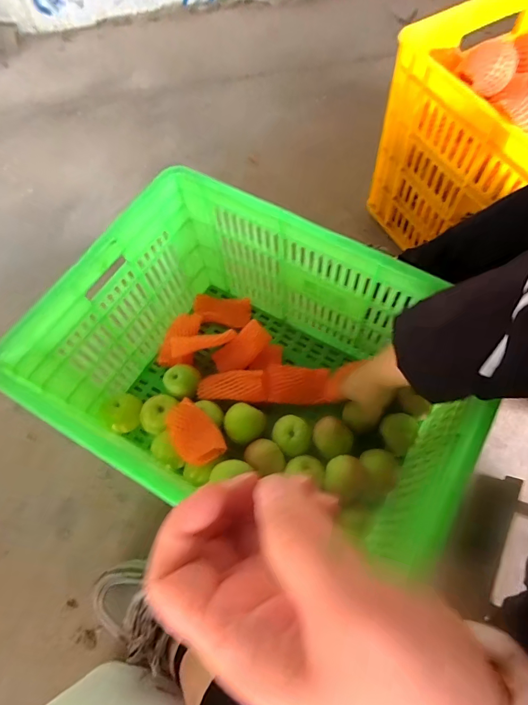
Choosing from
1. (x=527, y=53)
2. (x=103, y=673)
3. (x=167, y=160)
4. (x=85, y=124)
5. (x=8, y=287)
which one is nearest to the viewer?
(x=103, y=673)

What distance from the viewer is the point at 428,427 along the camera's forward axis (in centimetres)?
58.1

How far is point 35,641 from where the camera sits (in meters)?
0.575

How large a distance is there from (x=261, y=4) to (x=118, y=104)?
0.512m

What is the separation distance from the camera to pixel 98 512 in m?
0.641

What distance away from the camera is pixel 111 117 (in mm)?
1079

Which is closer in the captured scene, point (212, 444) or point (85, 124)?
point (212, 444)

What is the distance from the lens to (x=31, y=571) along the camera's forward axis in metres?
0.630

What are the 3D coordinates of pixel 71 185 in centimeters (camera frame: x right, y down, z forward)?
(-46.4, -40.2, 99.4)

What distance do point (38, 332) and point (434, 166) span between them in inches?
24.97

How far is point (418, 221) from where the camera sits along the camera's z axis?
0.740 m

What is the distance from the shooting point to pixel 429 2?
114.1cm

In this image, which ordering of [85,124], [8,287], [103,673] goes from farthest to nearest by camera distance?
1. [85,124]
2. [8,287]
3. [103,673]

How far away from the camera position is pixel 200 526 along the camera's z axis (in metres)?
0.145

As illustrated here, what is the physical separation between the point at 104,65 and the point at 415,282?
1156 mm

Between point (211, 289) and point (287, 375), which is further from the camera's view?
point (211, 289)

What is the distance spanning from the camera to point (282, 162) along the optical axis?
3.170 ft

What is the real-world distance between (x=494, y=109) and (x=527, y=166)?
83mm

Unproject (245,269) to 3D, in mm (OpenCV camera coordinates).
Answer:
(-30, -142, 687)

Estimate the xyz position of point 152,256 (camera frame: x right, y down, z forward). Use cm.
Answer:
(-17.0, -14.6, 61.7)

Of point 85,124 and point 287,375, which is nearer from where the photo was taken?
point 287,375

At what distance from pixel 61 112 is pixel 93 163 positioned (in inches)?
7.98

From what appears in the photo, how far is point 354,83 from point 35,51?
0.899 metres
